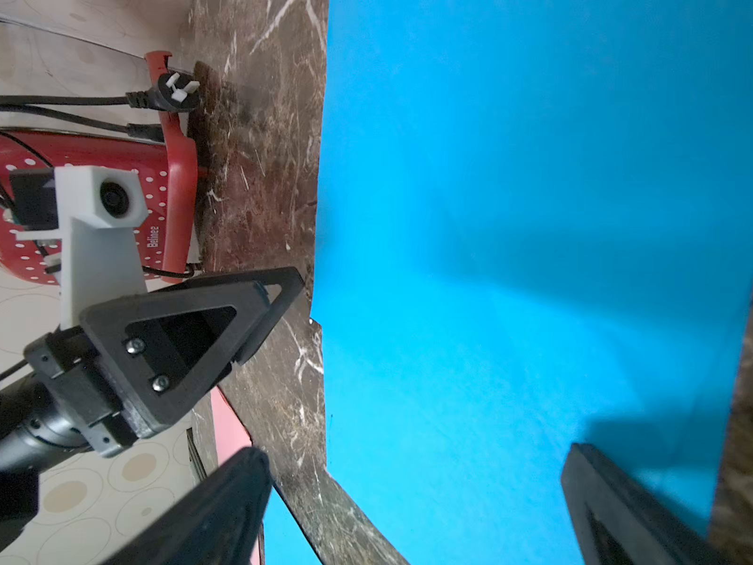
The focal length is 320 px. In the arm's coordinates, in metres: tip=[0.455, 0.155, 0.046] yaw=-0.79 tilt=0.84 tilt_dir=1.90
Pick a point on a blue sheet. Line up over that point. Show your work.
Blue sheet: at (564, 154)
Where the gripper would land: (485, 415)
Error right in the picture ≈ 0.024 m
Error up in the picture ≈ 0.085 m
Picture right, in the arm's axes = (cos(yaw), sin(yaw)) = (cos(-0.79), sin(-0.79)) = (0.704, -0.710)
Picture up, in the arm's axes = (-sin(yaw), cos(yaw)) = (0.710, 0.704)
Move = error right * picture right + error up * picture up = 0.024 * (0.704, -0.710) + 0.085 * (0.710, 0.704) = (0.077, 0.043) m
Goal = tip + move = (0.455, 0.155) + (0.077, 0.043) = (0.532, 0.198) m
Distance to move = sqrt(0.077^2 + 0.043^2) = 0.088 m
Lined up to begin with (within 0.02 m)? 0.088 >= 0.02, so no
